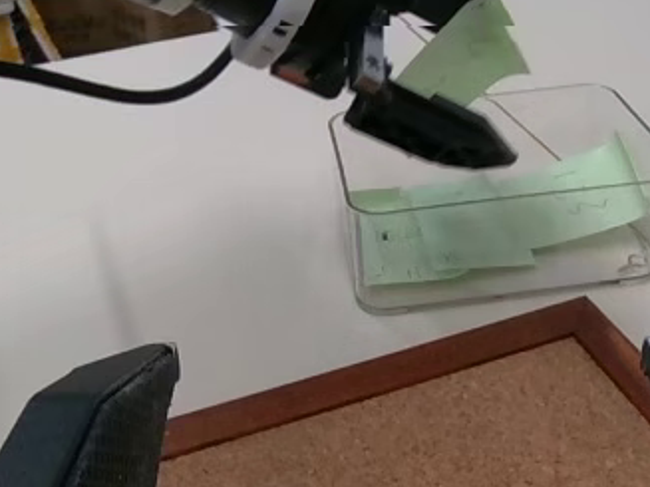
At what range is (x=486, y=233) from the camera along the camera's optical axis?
0.383m

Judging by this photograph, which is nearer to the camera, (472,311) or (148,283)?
(472,311)

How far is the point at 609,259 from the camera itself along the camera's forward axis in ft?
1.207

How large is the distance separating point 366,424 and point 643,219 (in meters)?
0.172

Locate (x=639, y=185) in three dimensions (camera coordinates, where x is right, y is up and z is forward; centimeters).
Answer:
(14.1, 2.6, 35.2)

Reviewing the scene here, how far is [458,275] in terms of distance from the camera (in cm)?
36.3

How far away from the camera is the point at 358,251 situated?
367mm

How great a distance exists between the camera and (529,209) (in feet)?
1.285

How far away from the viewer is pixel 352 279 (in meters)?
0.369

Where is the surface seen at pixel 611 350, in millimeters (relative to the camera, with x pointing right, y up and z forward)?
(113, -42, 304)

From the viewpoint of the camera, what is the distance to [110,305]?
370 millimetres

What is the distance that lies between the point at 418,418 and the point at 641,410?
0.264 feet

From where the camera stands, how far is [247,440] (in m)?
0.282

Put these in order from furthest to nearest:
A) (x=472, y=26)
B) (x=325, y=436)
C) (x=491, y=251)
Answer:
(x=491, y=251) → (x=472, y=26) → (x=325, y=436)

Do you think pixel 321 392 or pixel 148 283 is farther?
pixel 148 283

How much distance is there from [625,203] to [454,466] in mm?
172

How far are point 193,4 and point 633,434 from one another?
215 mm

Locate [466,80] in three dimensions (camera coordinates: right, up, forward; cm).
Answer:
(6.4, 7.3, 35.7)

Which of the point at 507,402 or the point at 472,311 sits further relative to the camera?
the point at 472,311

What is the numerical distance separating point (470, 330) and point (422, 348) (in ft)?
0.072

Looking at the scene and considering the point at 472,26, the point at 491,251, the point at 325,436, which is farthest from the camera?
the point at 491,251

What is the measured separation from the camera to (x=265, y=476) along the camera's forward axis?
0.268 metres

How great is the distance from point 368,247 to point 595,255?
10.8cm
